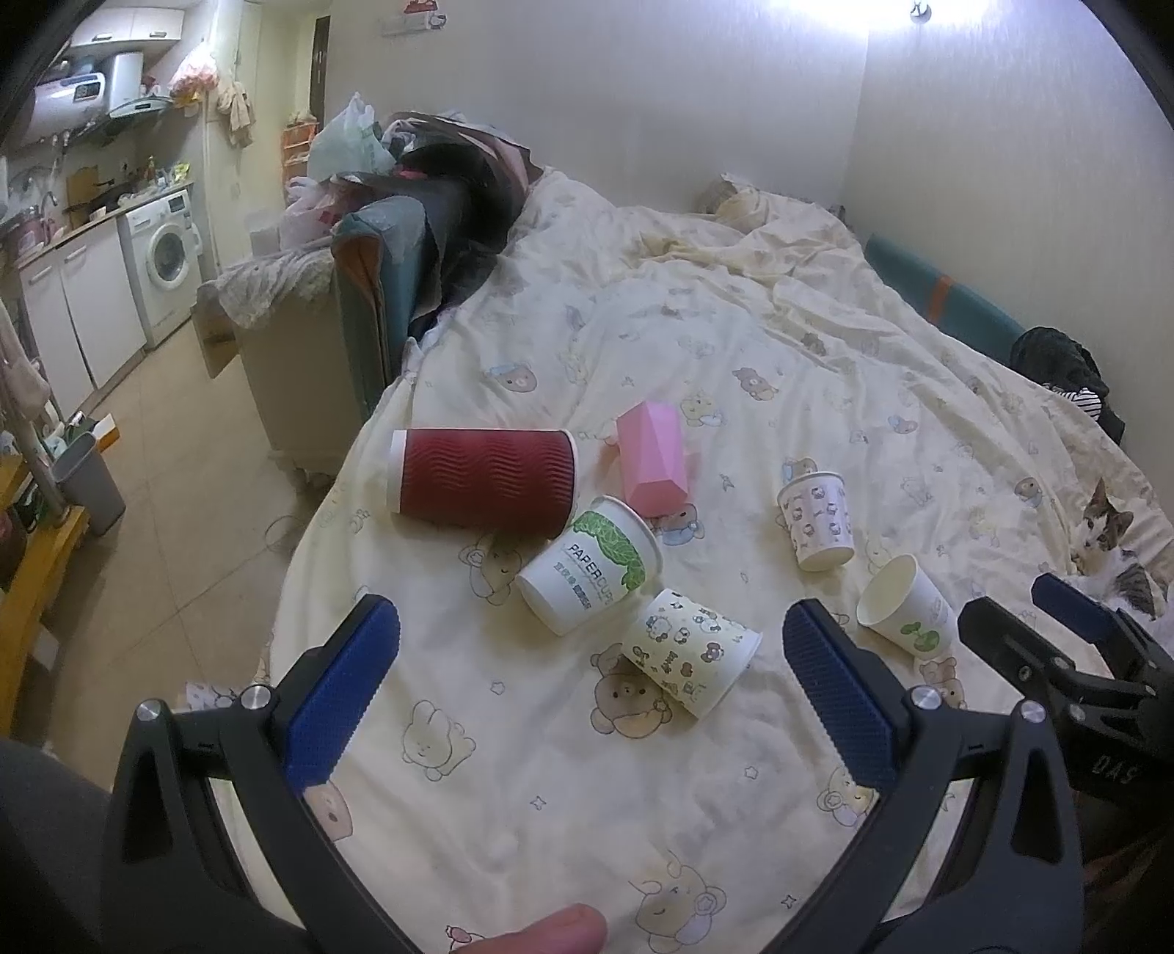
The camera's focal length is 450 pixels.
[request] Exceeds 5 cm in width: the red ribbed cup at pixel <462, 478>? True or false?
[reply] True.
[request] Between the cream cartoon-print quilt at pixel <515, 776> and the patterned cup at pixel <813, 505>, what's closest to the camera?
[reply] The cream cartoon-print quilt.
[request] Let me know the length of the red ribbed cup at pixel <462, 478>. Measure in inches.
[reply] Around 5.0 in.
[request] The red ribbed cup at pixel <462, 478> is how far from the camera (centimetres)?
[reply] Around 29.2 cm.
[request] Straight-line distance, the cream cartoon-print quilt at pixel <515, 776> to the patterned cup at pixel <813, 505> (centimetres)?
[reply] Around 31.2 cm.
